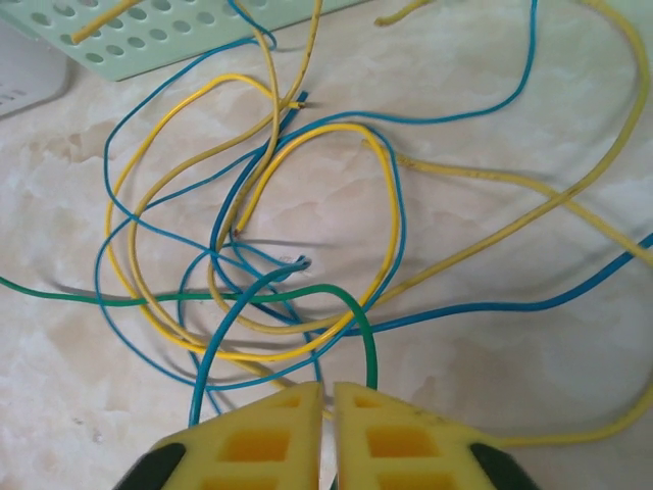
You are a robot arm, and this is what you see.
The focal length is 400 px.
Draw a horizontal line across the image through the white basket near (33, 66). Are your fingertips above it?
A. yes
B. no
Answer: B
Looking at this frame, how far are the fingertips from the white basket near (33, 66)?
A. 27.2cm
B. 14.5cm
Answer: A
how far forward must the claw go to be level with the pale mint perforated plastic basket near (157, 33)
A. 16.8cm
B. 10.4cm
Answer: A
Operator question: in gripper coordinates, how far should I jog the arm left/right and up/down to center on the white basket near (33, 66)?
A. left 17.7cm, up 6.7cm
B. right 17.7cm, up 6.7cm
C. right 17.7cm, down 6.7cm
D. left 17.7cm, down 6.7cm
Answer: A
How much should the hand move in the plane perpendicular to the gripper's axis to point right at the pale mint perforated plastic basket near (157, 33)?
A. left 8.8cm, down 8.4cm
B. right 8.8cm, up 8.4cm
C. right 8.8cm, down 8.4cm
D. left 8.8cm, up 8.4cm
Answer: D
